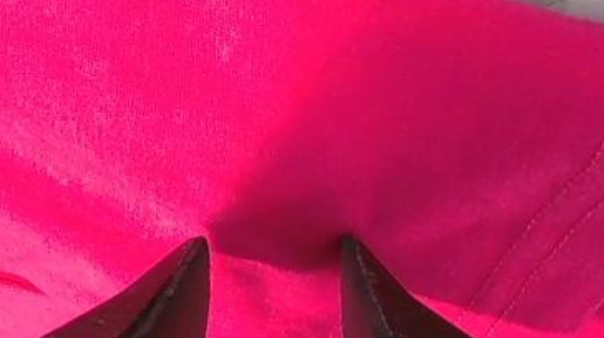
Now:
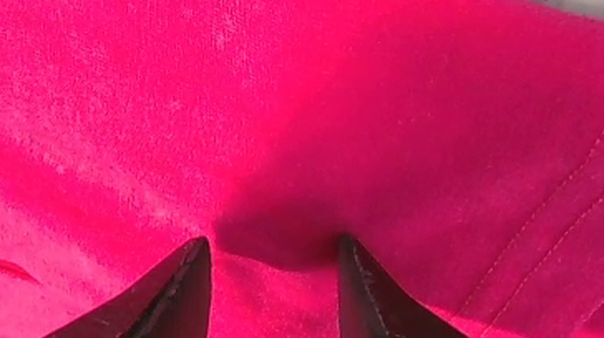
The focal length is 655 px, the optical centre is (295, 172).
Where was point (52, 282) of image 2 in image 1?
[58, 293]
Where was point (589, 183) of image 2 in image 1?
[595, 184]
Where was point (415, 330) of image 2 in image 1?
on the gripper
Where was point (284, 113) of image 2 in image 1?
[290, 123]
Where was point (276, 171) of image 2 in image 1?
[282, 180]
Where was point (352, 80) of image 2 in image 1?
[357, 88]
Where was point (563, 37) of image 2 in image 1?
[567, 42]
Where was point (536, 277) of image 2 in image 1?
[543, 277]
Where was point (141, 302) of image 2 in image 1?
on the gripper
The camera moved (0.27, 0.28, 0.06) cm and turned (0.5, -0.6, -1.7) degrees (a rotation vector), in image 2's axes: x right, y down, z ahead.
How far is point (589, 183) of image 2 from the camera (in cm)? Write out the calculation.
Match in image 1: (595, 184)
Lens distortion: small
With the camera's turn undone = (595, 184) rotated by (-0.5, 0.6, 1.7) degrees = (603, 199)
Disparity in y = 199 - 183 = 16 px
Pixels from centre = 199 - 172 = 27 px
Depth = (focal length * move down - pixels from centre * move ahead) / disparity = (655 * 0.28 - 27 * 0.06) / 16 = (183.4 - 1.62) / 16 = 181.78 / 16 = 11.4 cm
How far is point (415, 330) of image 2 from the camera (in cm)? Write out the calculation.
Match in image 1: it moves with the camera, so can't triangulate
Depth: about 9.2 cm
